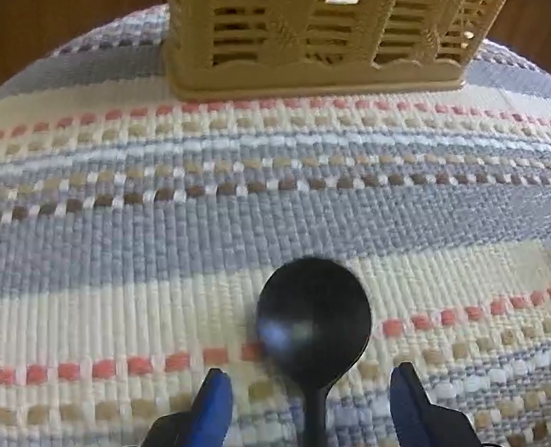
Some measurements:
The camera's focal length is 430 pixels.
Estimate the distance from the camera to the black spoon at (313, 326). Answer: 0.128 metres
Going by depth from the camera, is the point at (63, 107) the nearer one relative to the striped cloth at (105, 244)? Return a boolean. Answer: False
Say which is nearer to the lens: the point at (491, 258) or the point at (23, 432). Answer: The point at (23, 432)
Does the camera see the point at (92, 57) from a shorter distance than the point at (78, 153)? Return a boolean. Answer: False
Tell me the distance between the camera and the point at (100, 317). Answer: 0.136 metres
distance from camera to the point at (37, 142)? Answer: 0.179 metres
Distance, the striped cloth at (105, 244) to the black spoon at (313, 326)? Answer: 0.084 metres
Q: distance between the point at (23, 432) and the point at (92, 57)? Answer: 0.200 metres
